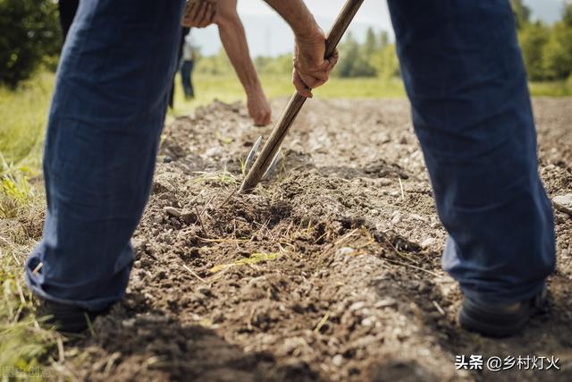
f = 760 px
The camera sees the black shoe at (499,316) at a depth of 41.2 in.
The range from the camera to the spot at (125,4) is 39.1 in.
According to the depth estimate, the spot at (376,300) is 43.1 in from the camera.
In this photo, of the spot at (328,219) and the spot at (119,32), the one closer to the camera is the spot at (119,32).
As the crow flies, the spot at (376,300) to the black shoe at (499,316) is 6.7 in.
